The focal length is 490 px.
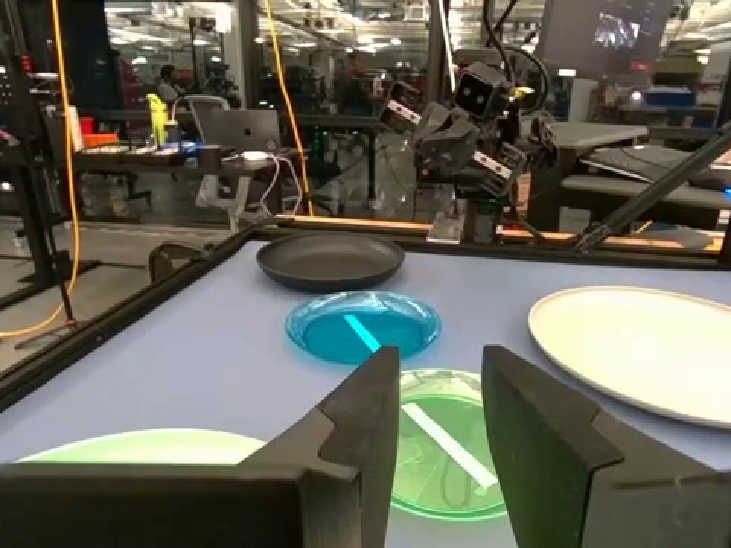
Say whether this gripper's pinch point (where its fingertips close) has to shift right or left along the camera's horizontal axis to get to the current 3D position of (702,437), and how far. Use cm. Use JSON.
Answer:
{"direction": "right", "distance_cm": 23.5}

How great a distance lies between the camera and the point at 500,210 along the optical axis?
2.403 feet

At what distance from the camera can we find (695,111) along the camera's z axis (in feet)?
10.942

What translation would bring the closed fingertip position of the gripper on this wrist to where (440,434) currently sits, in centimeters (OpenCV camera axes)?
(3.9, 9.8, 24.9)

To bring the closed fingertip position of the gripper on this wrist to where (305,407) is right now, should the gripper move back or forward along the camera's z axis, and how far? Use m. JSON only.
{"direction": "forward", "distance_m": 0.283}

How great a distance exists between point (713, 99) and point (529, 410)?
4.166 metres

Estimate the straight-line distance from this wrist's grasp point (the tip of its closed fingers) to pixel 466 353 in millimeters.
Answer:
368

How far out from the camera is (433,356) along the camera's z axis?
461mm

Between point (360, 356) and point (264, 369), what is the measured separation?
87 mm

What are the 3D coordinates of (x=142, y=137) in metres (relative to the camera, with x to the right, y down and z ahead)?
(-1.159, -0.710, 2.632)

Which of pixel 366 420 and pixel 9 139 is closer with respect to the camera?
pixel 366 420

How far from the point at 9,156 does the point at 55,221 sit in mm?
1222

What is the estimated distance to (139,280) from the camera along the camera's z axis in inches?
118.56

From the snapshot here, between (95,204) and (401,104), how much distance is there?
395.1 cm

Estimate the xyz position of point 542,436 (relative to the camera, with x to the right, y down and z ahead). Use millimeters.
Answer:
(26, 24, 71)

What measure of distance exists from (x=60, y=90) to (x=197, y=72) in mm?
1495

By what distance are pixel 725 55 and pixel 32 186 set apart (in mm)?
4367

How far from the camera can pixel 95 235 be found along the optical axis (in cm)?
384.4

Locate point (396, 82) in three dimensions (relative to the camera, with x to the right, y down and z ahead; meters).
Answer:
(0.038, -0.227, 0.585)

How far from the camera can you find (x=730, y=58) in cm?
314.4

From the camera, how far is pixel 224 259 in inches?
28.07

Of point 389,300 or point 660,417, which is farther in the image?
point 389,300

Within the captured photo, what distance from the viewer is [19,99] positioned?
210.4 centimetres

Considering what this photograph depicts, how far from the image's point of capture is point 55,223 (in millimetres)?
3311

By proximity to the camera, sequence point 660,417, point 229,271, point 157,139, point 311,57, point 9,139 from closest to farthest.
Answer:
point 660,417 < point 229,271 < point 9,139 < point 157,139 < point 311,57

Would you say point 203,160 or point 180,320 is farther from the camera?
point 203,160

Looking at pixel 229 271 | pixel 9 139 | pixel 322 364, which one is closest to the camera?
pixel 322 364
